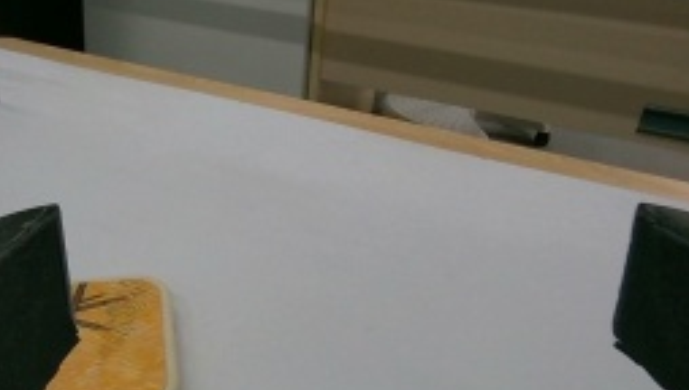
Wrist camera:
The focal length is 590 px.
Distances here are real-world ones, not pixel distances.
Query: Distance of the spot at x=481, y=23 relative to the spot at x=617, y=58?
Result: 0.306 m
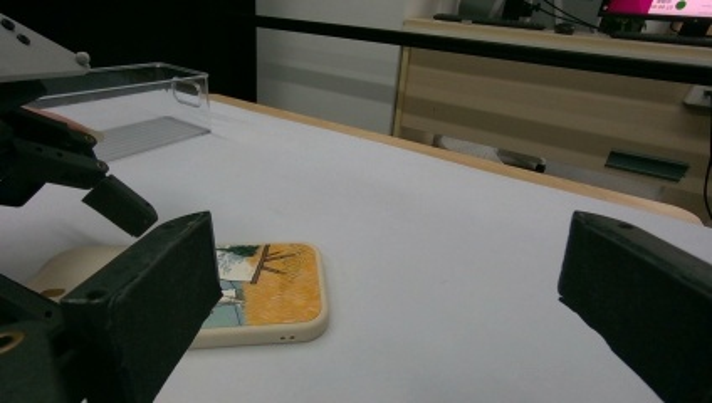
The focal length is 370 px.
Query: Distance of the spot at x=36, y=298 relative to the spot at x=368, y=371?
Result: 0.152 m
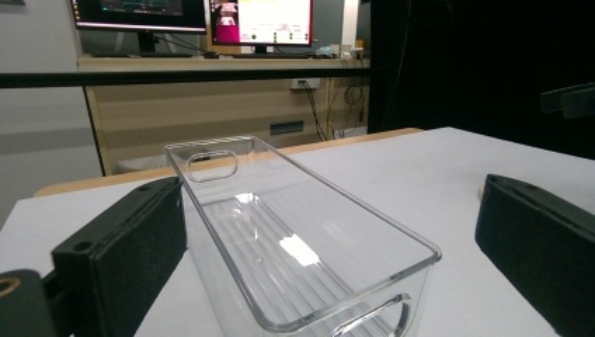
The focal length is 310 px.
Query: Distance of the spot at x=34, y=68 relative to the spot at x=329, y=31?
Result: 2.264 m
